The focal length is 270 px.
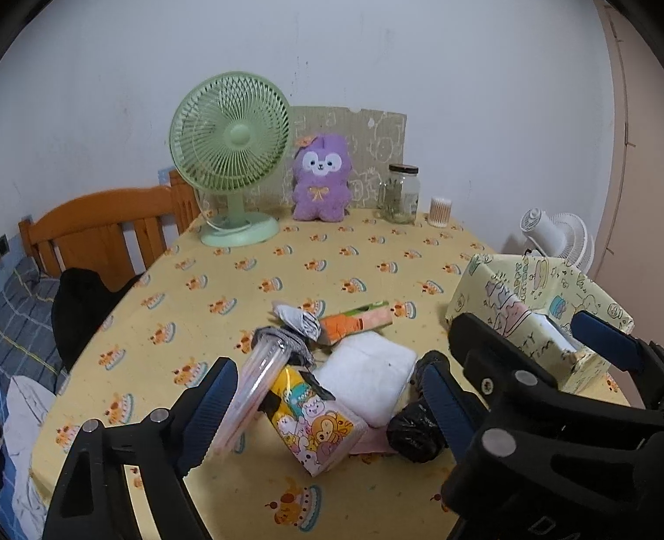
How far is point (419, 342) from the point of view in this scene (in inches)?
11.03

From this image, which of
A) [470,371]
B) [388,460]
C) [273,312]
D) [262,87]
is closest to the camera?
[470,371]

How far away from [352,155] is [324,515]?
2.325 feet

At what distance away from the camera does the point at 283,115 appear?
1.346 ft

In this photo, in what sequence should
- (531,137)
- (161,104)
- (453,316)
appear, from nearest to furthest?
(453,316) → (161,104) → (531,137)

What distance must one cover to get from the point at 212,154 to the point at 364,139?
0.417 metres

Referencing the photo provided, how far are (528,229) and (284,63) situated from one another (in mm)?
803

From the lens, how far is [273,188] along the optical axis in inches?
26.80

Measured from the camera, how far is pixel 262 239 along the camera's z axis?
0.514m

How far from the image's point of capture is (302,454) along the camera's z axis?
152 mm

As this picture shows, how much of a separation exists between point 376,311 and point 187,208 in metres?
0.615

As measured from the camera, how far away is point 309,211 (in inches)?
23.86

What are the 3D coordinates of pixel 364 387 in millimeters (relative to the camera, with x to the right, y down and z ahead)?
(25, 89, 190)

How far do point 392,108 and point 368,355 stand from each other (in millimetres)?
638

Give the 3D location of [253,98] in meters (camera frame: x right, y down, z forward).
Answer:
(-0.125, -0.282, 0.359)

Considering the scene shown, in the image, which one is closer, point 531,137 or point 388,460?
point 388,460

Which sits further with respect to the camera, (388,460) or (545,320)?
(545,320)

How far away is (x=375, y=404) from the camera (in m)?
0.177

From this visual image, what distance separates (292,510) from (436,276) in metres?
0.379

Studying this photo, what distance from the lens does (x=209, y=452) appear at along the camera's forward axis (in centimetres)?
15.7

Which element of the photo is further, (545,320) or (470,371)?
(545,320)

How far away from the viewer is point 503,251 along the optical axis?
831mm

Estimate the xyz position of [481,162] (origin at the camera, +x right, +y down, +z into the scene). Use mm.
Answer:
(449, -333, 677)
